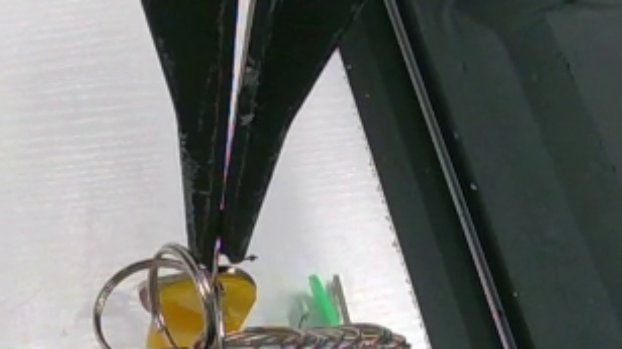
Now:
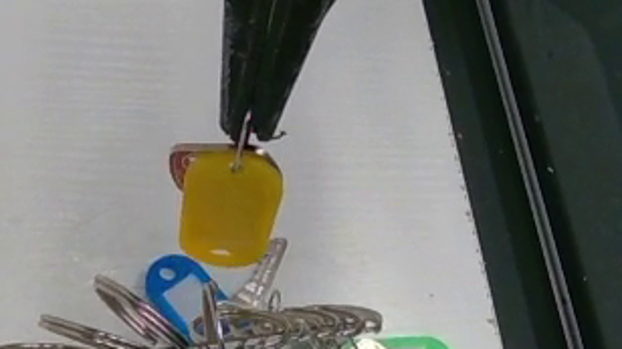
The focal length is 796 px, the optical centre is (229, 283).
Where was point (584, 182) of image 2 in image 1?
[507, 196]
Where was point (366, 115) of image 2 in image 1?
[285, 158]
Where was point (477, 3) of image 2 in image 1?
[388, 21]
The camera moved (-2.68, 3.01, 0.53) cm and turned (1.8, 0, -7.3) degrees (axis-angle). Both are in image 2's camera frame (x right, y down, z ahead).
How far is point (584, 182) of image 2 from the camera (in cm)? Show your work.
Match in image 1: (507, 196)
Lens distortion: small
With the camera's turn undone = (507, 196) rotated by (-1.8, 0, 7.3) degrees = (514, 257)
Shift in y = 257 - 182 = 75 px
Pixels from centre = 257 - 283 = -26 px
Depth = (focal length · move down - pixels from centre · move ahead) / shift = (796 · 3.01 - (-26) · 0.53) / 75 = (2395.96 - (-13.78)) / 75 = 2409.74 / 75 = 32.1 cm
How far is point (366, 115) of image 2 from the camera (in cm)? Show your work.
Match in image 1: (285, 158)
Lens distortion: small
With the camera's turn undone = (285, 158) rotated by (-1.8, 0, 7.3) degrees = (299, 192)
Shift in y = 192 - 115 = 77 px
Pixels from centre = 192 - 283 = -91 px
Depth = (focal length · move down - pixels from centre · move ahead) / shift = (796 · 3.01 - (-91) · 0.53) / 77 = (2395.96 - (-48.23)) / 77 = 2444.19 / 77 = 31.7 cm
